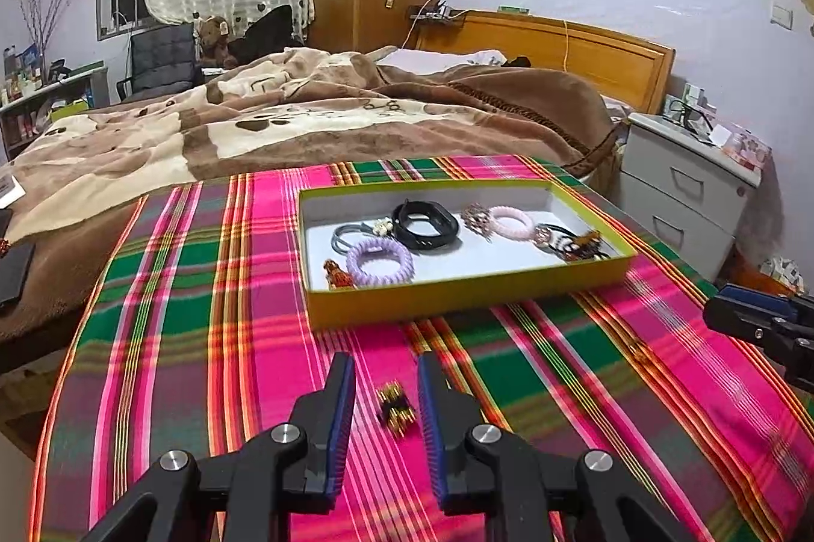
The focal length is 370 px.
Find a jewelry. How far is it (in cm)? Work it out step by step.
Position in the image: (375, 243)
Endpoints: (346, 263), (412, 258)
Apparent span = √((412 - 346)² + (263 - 258)²) = 66 px
Physical span ≈ 5.1 cm
Distance from the camera = focal length · physical span / apparent span = 370 · 5.1 / 66 = 28.6 cm
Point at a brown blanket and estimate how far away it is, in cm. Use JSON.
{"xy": [271, 132], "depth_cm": 73.3}
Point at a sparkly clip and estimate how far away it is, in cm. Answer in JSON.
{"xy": [395, 414], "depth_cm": 18.0}
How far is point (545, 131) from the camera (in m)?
0.820
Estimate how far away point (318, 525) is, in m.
0.136
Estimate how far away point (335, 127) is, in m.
0.782
